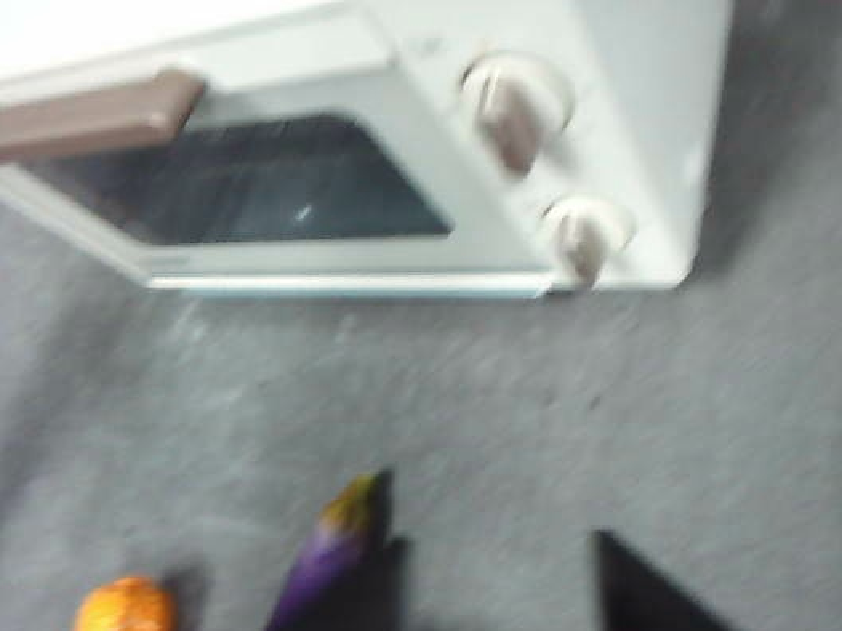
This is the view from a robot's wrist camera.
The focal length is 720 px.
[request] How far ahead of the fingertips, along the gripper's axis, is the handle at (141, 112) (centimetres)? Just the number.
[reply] 16.6
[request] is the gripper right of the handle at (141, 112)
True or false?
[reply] True
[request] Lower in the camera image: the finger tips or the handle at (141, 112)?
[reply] The finger tips
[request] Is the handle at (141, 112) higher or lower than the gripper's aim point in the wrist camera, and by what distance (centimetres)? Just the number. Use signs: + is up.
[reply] +6.8
